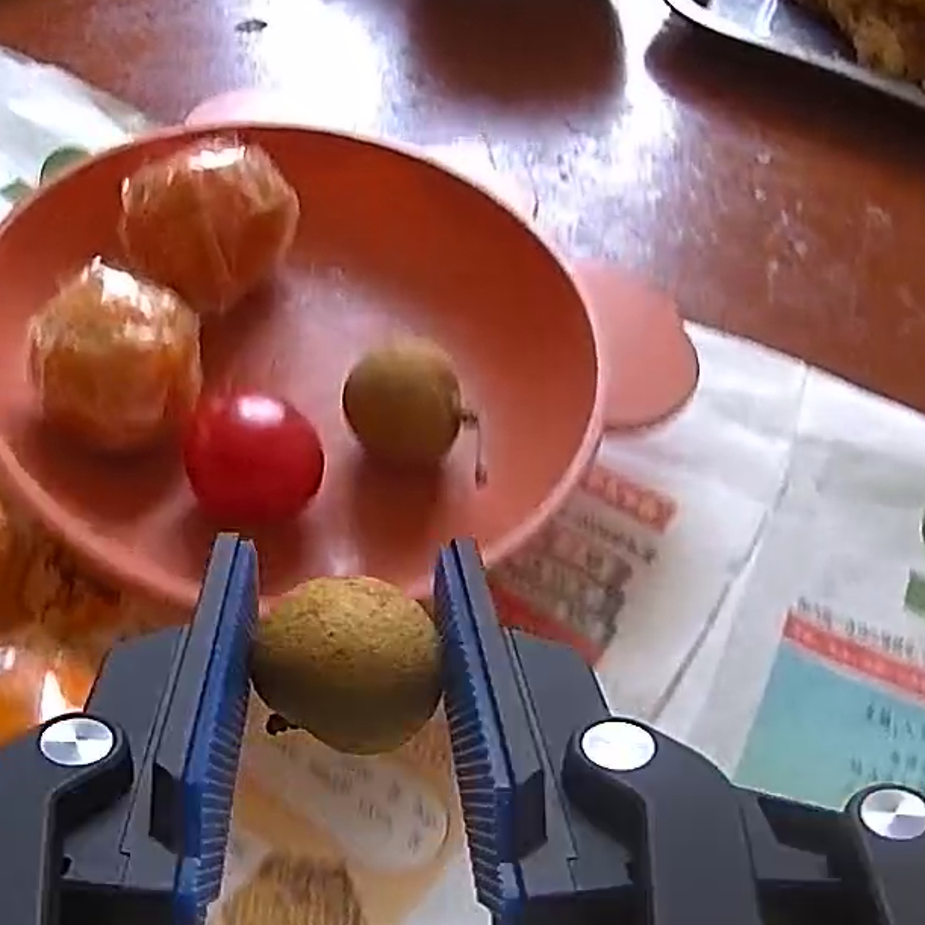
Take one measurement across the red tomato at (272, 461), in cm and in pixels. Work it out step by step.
Physical size ≈ 2.8 cm
Edges: (183, 461), (324, 461)
Size in pixels = 324 − 183 = 141 px
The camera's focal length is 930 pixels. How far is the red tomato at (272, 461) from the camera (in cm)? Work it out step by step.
Depth = focal length × physical size ÷ size in pixels = 930 × 2.8 ÷ 141 = 18.5 cm
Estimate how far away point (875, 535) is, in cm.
18.4
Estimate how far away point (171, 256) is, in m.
0.217
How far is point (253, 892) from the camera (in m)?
0.142
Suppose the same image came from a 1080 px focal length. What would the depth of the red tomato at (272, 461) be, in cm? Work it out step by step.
Depth = focal length × physical size ÷ size in pixels = 1080 × 2.8 ÷ 141 = 21.4 cm
